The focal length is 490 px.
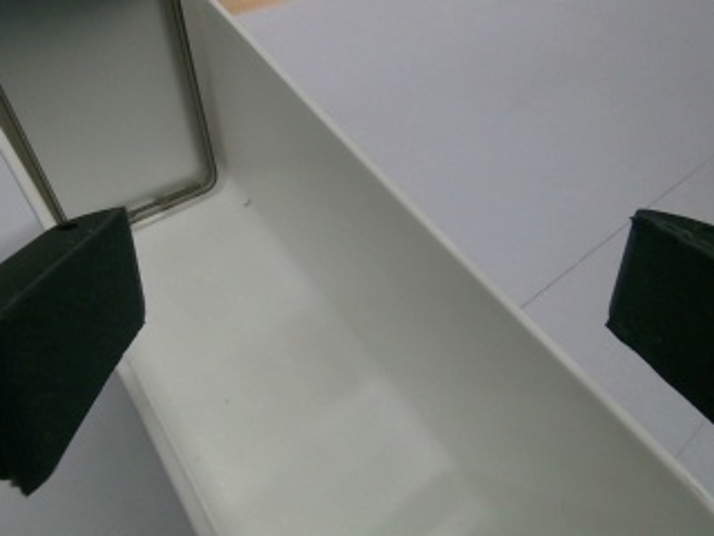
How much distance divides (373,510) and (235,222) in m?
0.151

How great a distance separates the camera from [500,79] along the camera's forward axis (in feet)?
1.204

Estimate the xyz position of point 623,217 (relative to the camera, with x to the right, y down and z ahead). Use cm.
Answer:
(16.4, -3.1, 30.1)

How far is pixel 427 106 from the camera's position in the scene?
33.5cm

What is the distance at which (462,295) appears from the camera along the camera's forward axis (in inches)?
5.93

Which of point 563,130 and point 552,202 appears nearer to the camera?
point 552,202

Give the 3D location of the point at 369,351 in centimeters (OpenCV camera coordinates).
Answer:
(0.5, 3.8, 21.8)

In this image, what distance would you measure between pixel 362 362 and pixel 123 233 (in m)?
0.148

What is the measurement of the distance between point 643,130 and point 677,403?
0.213 meters

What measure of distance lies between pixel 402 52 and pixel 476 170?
0.128 m

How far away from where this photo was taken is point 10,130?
183mm

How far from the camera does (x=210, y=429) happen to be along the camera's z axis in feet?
0.628

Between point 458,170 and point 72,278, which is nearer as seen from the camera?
point 72,278

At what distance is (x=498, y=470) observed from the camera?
17.3 centimetres

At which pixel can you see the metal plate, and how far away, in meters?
(94,101), 0.209 meters

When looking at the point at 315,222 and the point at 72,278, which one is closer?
the point at 72,278

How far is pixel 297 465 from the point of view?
0.620ft

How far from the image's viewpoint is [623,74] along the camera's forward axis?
1.302ft
